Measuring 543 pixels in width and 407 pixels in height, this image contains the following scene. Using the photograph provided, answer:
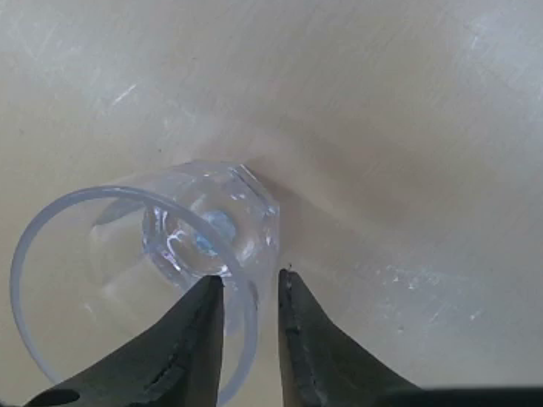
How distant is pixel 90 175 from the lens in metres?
0.212

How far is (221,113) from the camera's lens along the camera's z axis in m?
0.194

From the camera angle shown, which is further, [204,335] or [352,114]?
[352,114]

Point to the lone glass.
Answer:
(113, 274)

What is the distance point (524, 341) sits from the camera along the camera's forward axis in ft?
0.635

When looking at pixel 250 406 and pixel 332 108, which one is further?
pixel 250 406

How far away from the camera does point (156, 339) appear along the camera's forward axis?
3.94 inches

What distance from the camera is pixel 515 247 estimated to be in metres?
0.186

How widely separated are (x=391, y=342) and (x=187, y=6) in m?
0.132

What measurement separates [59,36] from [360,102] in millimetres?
104

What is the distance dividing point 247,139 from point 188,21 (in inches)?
1.67

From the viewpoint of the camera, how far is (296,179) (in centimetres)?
19.5

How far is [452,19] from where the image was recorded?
0.171 metres

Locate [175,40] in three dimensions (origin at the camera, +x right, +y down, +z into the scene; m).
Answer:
(-0.031, -0.053, 0.191)

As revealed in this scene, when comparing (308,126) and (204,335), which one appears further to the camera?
(308,126)

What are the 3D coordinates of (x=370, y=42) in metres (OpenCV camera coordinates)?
(0.030, -0.049, 0.178)

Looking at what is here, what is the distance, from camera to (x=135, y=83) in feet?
0.650

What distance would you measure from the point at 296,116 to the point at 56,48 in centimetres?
8.6
